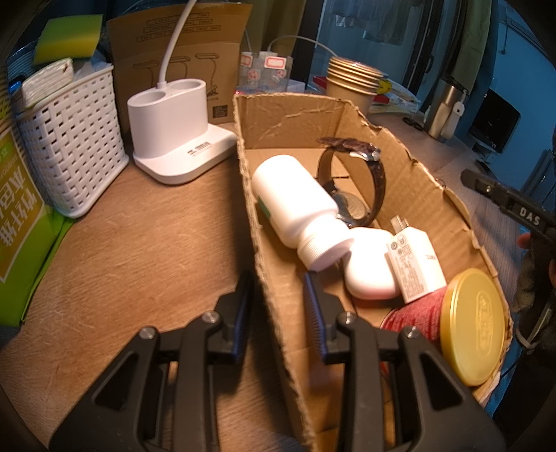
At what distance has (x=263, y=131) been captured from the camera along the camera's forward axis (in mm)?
207

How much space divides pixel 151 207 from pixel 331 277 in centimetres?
15.1

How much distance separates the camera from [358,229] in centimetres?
14.0

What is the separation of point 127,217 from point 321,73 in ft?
7.986

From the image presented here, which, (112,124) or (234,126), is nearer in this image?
(112,124)

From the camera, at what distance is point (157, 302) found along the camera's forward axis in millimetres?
111

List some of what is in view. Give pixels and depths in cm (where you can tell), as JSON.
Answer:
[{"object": "watch", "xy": [361, 181], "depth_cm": 19.4}, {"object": "torn cardboard box", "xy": [288, 115], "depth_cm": 19.9}, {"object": "white bottle", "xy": [295, 209], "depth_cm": 11.9}, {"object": "white basket", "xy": [70, 139]}, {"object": "white charger", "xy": [414, 264], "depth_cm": 10.1}, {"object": "white case", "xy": [368, 271], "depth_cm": 11.8}]

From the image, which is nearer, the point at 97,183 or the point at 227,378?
the point at 227,378

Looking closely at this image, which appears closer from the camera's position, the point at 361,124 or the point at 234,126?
the point at 361,124

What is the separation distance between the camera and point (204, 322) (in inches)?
2.90

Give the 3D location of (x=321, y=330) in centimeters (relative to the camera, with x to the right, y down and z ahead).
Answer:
(1.8, 4.1, 7.3)

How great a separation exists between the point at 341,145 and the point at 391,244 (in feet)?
0.247

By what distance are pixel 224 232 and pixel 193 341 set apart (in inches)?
3.79

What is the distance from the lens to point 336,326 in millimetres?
75

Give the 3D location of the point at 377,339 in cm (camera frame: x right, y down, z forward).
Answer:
(4.0, 4.5, 6.8)

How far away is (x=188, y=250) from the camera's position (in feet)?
0.454

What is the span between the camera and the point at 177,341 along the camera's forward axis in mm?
67

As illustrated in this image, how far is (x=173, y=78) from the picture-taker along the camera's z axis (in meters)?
0.185
